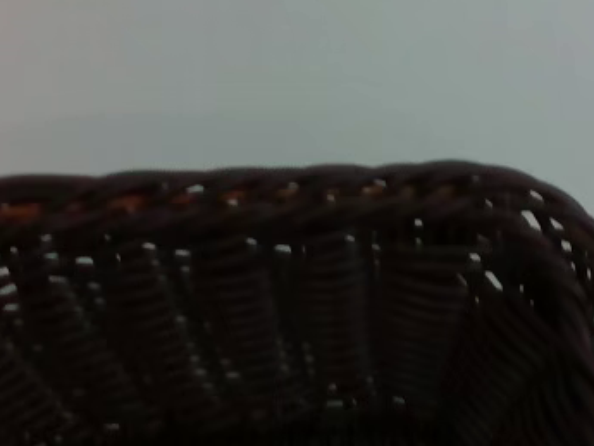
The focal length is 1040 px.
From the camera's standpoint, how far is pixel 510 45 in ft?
1.29

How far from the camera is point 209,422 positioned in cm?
32.8

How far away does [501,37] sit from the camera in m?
0.40

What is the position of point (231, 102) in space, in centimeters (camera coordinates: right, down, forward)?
(-2.5, -4.6, 40.2)

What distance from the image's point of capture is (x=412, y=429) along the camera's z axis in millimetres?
319

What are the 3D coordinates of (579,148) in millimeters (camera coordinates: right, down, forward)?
(100, -27, 365)

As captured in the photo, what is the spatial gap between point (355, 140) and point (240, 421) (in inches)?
4.49

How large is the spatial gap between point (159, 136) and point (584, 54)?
0.16 meters

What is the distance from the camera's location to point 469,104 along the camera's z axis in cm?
38.2

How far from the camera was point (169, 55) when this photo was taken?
41.9 centimetres

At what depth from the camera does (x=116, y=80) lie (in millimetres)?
418

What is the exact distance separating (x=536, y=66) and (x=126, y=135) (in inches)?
6.15

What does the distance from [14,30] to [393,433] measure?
0.772 ft

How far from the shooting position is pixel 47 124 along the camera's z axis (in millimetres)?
413

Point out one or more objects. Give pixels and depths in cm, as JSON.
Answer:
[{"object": "basket", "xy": [348, 414], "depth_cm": 32.4}]
